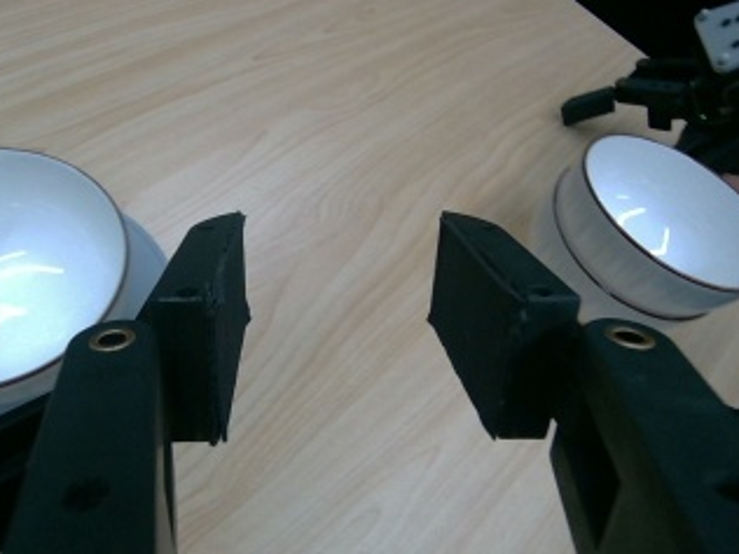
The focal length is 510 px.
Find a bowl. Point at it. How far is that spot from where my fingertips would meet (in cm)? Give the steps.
Where the fingertips would meet: pixel (333, 251), depth ≈ 10.8 cm
Bowl: pixel (667, 241), depth ≈ 26.5 cm
Forward = object depth - fingertip depth = 26.5 - 10.8 = 15.7 cm
Right of the fingertips ≈ 18.3 cm
Down from the fingertips ≈ -1.2 cm
Straight-line distance = sqrt(forward^2 + right^2 + down^2) = sqrt(15.7^2 + 18.3^2 + (-1.2)^2) = 24.1 cm
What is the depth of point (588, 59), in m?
0.498
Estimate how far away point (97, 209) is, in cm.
22.5
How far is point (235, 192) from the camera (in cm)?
33.5
